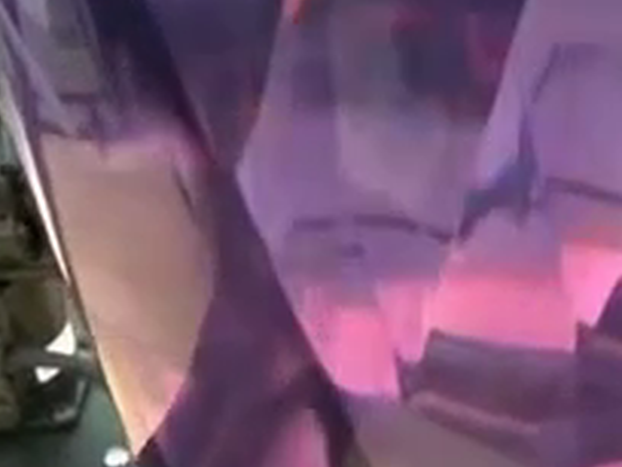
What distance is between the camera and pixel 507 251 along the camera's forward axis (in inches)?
2.56

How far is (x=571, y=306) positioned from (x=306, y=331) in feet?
0.061

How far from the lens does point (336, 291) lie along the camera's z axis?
0.069 metres

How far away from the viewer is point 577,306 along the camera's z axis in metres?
0.065

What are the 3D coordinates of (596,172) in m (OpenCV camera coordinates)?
(0.018, -0.004, 0.062)

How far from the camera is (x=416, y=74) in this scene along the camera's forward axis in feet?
0.209

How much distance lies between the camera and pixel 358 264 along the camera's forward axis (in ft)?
0.224

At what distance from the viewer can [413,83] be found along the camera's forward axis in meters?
0.064

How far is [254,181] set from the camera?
6.8cm

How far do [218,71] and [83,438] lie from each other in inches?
14.65

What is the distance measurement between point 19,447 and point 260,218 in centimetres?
37.4

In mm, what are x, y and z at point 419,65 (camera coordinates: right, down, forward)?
(7, -11, 63)

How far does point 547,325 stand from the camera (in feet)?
0.215

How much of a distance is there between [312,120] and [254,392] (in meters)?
0.021

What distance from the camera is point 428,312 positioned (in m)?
0.068

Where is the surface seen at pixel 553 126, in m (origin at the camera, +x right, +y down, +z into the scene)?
(0.016, -0.007, 0.062)
